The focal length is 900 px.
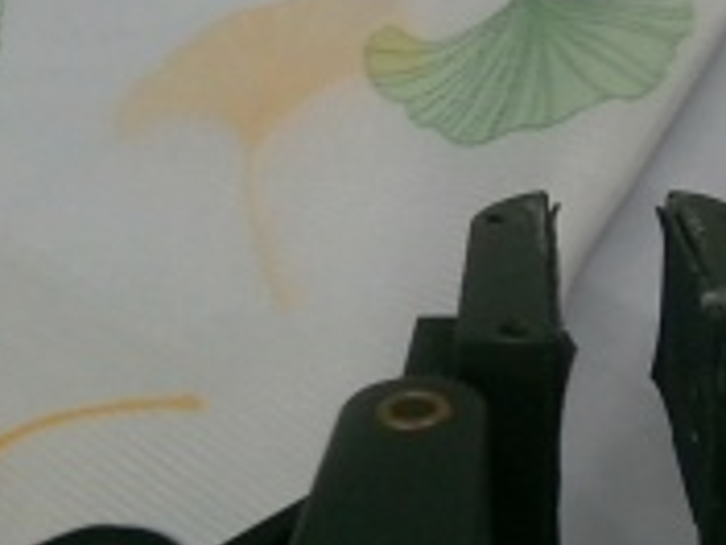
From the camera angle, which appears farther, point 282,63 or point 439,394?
point 282,63

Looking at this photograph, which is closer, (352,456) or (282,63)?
(352,456)

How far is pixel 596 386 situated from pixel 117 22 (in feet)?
0.437

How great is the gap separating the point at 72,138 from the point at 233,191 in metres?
0.046

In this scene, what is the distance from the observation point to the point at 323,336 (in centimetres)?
13.8

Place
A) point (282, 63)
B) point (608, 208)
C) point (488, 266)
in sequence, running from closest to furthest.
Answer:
point (488, 266) → point (608, 208) → point (282, 63)

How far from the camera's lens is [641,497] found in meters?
0.120

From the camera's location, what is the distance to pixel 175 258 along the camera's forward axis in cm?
16.3

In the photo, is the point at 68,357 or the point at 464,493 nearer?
the point at 464,493

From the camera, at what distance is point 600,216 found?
125 mm

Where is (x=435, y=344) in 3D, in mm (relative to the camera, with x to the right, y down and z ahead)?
(7, 7, 82)

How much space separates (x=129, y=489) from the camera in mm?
137

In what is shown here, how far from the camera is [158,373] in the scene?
14.9 cm

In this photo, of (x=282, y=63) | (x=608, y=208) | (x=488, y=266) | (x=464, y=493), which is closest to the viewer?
(x=464, y=493)

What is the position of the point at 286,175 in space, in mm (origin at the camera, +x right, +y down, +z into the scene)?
(-12, -17, 162)

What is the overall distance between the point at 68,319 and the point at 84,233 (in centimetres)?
1.9

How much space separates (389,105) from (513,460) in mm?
97

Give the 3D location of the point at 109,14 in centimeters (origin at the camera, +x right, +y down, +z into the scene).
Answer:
(-5.2, -5.5, 20.4)

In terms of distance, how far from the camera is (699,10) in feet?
0.472

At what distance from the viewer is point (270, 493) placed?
126 mm

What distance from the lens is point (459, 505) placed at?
0.059m

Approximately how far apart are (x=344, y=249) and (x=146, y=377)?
3.6 centimetres
